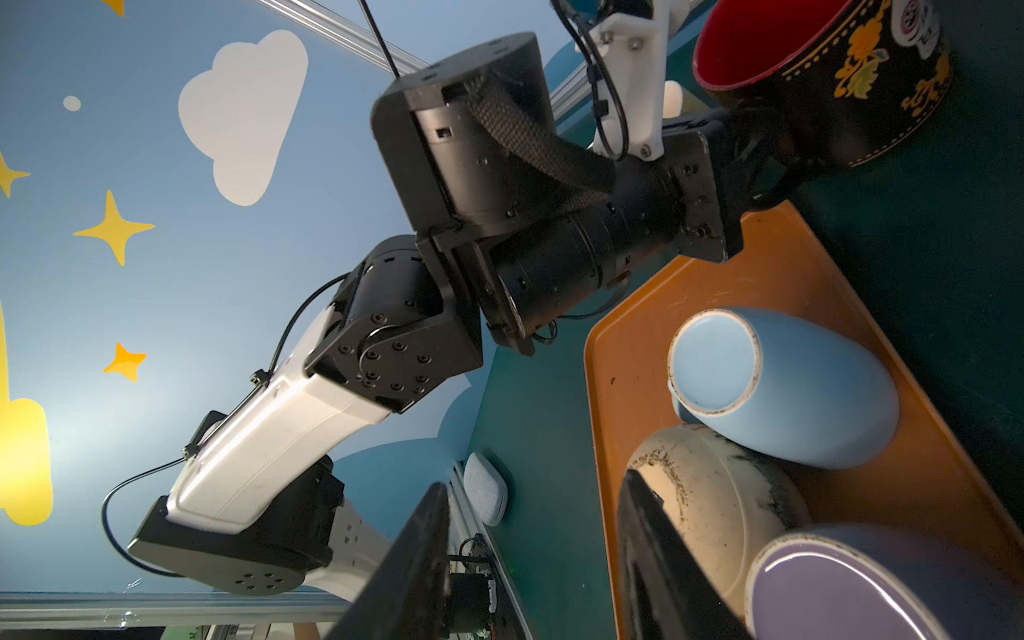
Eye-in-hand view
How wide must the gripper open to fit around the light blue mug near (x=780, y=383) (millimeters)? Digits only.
71
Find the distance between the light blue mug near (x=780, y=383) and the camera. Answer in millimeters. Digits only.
176
